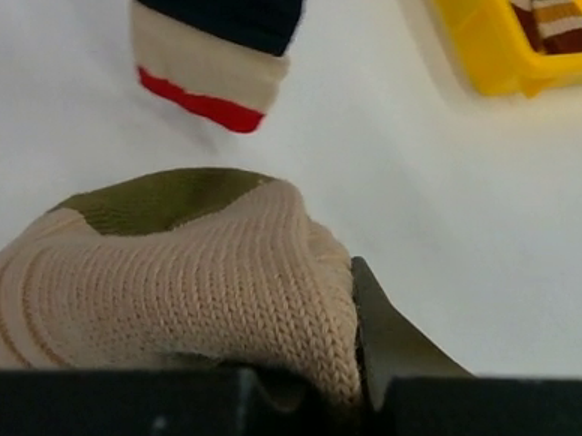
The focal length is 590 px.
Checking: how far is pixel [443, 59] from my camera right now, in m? Looks like 0.423 m.
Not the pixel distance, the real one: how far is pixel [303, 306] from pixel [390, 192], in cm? Best guess: 29.1 cm.
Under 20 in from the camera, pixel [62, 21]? yes
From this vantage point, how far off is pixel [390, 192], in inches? About 14.3 in from the camera.
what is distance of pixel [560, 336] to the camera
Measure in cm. It's roughly 36.9 cm from the lens.
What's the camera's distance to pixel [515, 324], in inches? Looks like 14.2 in.
